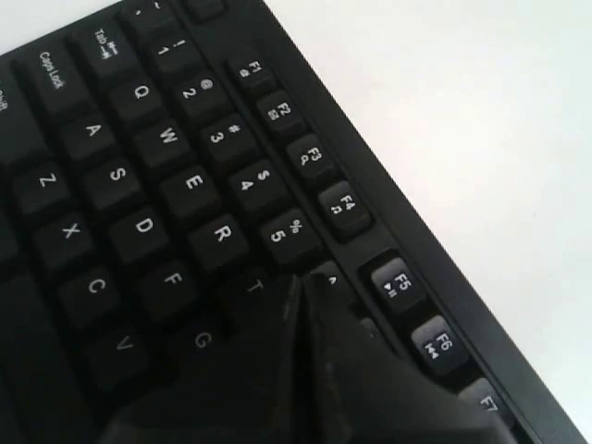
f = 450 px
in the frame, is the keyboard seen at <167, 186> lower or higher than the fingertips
higher
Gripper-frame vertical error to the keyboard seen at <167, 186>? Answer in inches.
up: 1.1
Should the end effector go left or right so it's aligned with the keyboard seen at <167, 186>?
left
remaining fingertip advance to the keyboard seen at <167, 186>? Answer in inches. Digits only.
1.3
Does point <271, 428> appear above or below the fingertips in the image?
below
